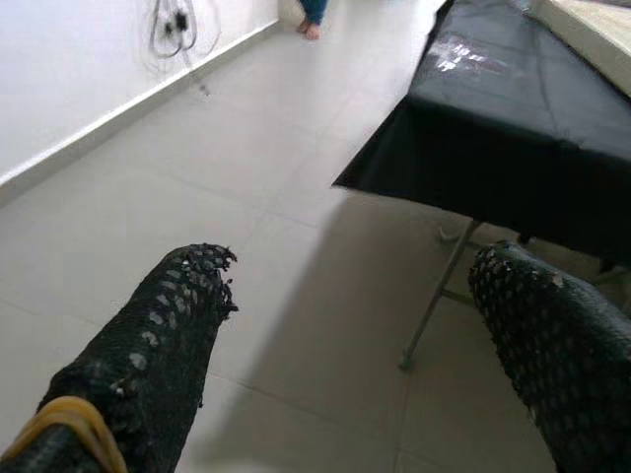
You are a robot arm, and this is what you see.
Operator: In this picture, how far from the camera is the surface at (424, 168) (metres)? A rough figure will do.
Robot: 0.45 metres
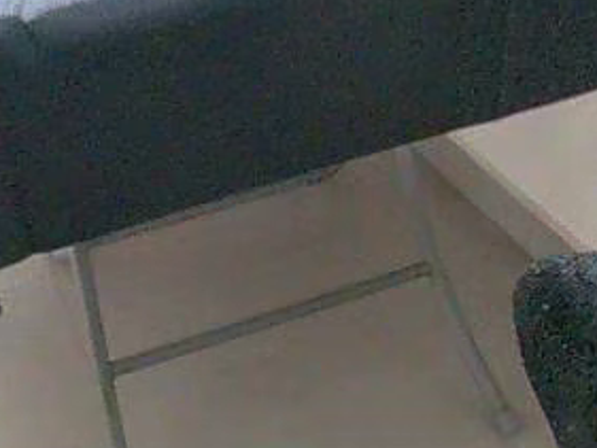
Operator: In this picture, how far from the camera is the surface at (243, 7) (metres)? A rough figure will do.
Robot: 0.37 metres
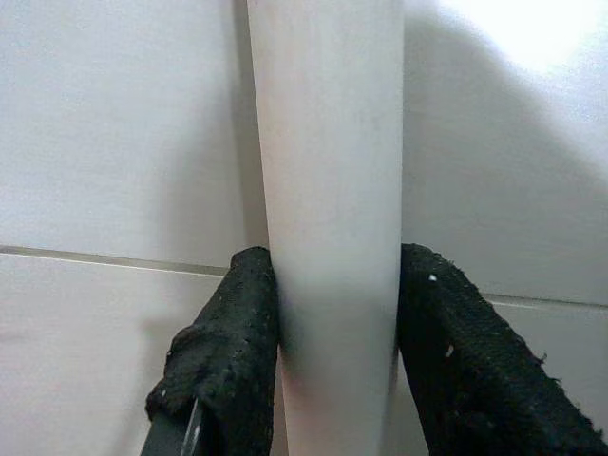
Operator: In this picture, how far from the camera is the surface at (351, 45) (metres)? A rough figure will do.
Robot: 0.07 metres
